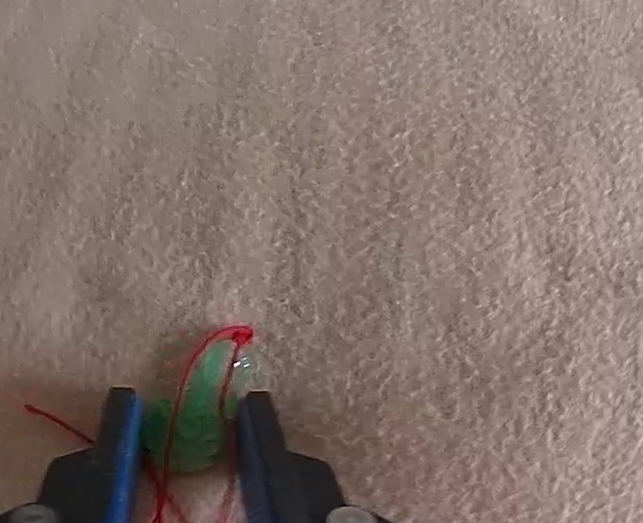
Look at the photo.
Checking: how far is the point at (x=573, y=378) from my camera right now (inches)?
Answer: The point at (x=573, y=378) sits about 5.0 inches away.
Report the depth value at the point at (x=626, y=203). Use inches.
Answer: It's 5.8 inches away.
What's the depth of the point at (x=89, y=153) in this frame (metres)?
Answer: Around 0.143 metres.
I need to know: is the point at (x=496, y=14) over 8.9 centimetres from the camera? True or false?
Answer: True
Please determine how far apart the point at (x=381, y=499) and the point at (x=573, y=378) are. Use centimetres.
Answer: That's roughly 5.1 centimetres.
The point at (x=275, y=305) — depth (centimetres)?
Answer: I'd say 13.1 centimetres.
